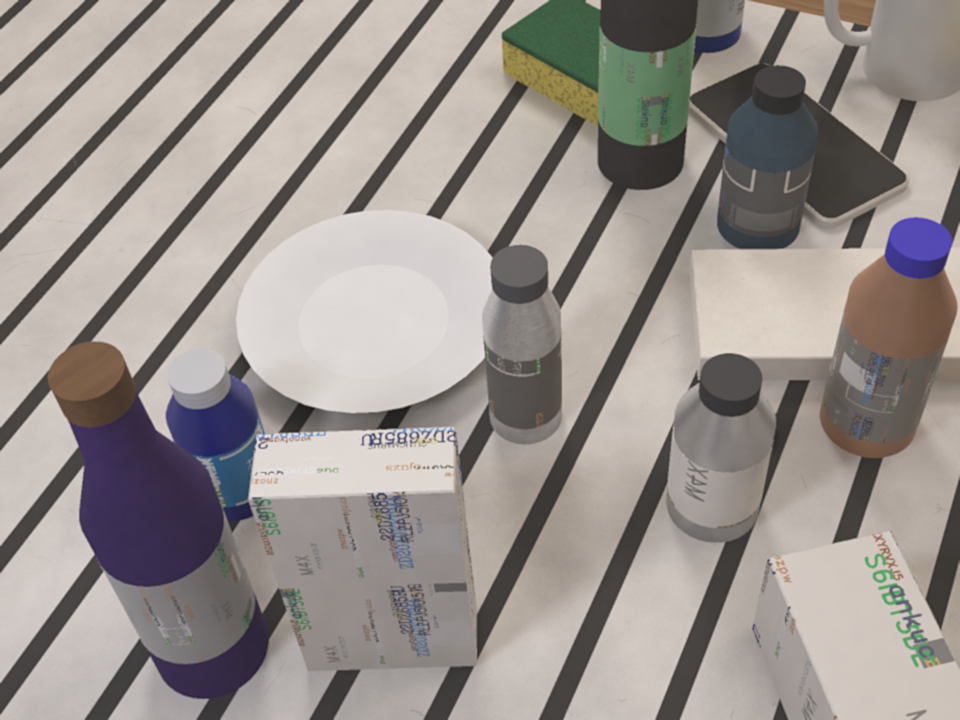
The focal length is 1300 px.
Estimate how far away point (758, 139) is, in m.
0.782
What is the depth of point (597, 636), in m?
0.679
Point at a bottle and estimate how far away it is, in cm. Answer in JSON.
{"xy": [159, 531], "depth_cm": 55.7}
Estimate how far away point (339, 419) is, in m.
0.778
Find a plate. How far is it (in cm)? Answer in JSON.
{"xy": [367, 311], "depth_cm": 82.6}
